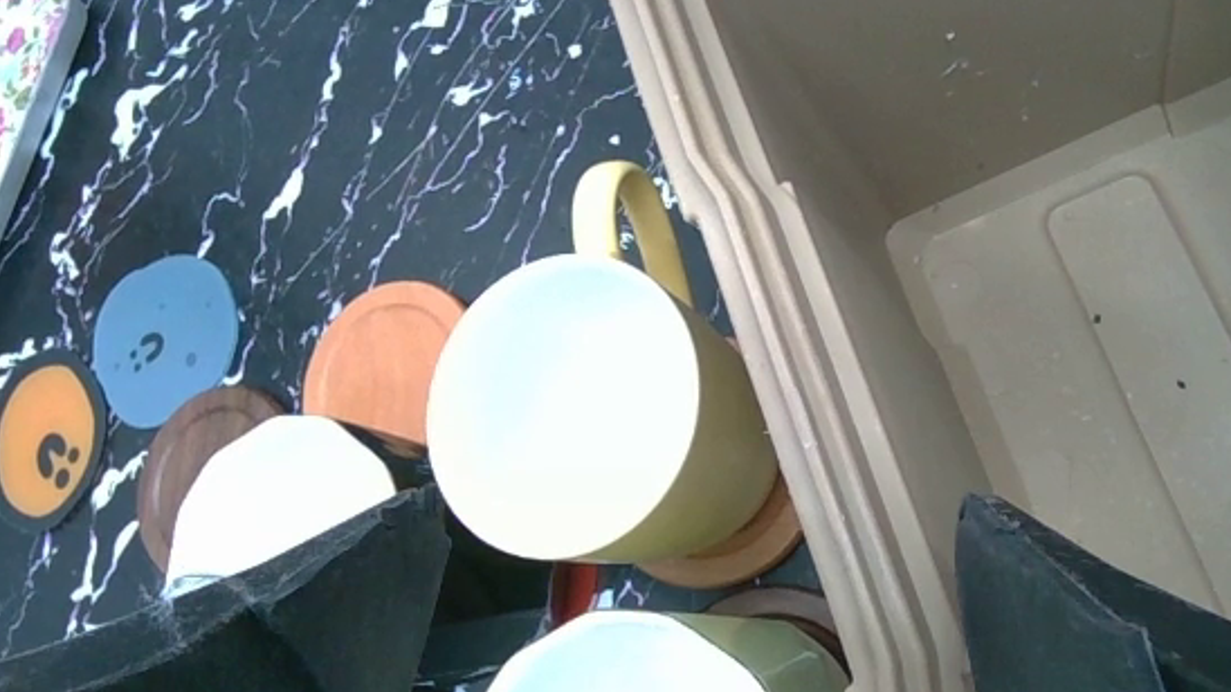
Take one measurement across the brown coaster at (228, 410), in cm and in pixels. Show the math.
Actual span ≈ 8.1 cm
Edges: (140, 532), (247, 387)
Apparent span = √((247 - 140)² + (532 - 387)²) = 180 px
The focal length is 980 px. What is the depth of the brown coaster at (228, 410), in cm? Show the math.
Distance from the camera = focal length × actual span / apparent span = 980 × 8.1 / 180 = 44.1 cm
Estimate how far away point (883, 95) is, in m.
0.262
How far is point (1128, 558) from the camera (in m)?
0.298
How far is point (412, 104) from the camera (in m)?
0.435
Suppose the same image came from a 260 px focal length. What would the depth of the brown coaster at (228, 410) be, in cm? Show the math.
Distance from the camera = focal length × actual span / apparent span = 260 × 8.1 / 180 = 11.7 cm
